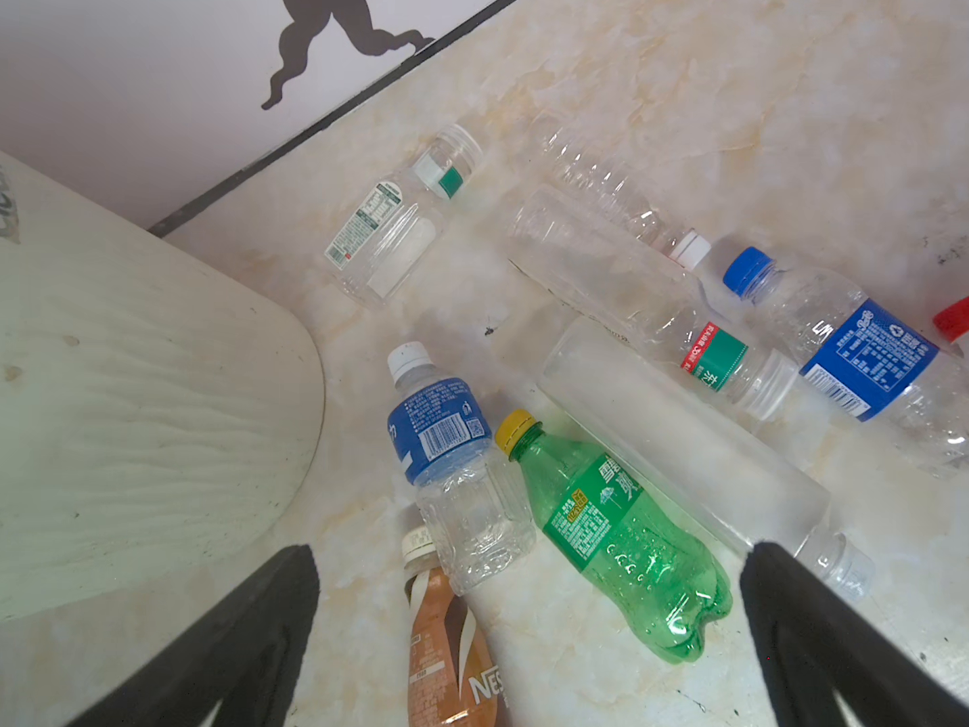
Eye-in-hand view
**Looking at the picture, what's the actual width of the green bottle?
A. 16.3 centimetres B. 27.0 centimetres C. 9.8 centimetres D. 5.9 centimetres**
D

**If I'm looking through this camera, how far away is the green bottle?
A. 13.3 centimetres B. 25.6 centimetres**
B

